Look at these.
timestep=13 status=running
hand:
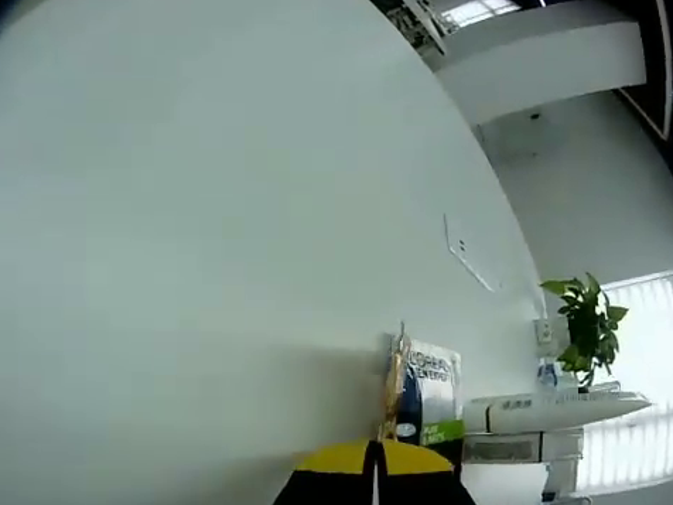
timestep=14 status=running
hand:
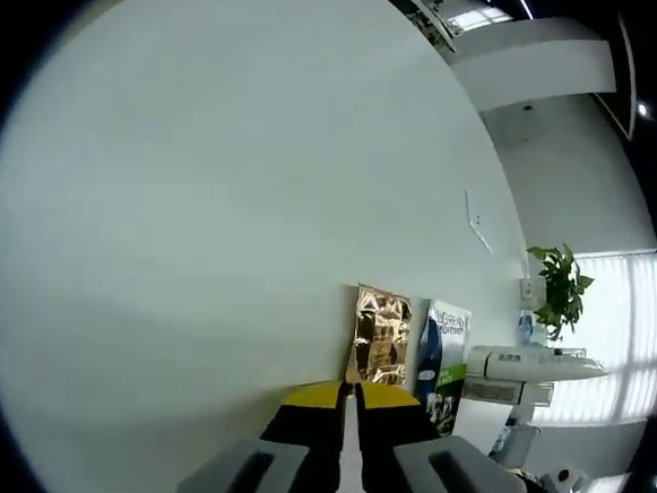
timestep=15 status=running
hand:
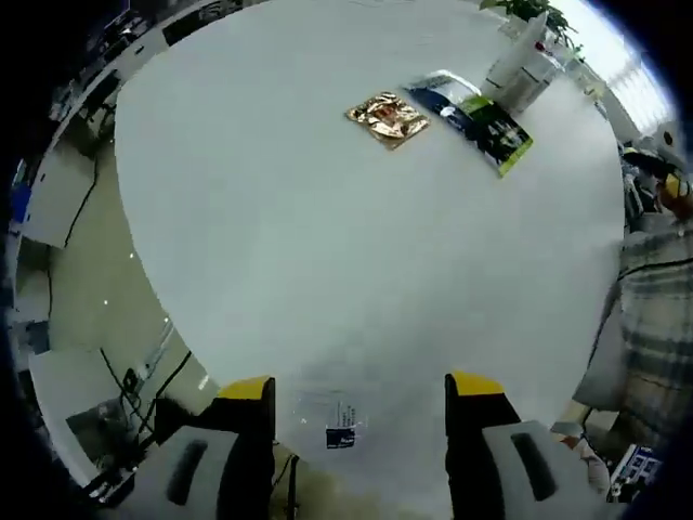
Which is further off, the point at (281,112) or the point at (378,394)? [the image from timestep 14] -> The point at (281,112) sits farther back.
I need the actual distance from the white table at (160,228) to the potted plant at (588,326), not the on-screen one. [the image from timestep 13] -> Around 43.1 inches, point to point.
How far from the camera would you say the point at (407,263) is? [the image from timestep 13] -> I'd say 9.7 inches.
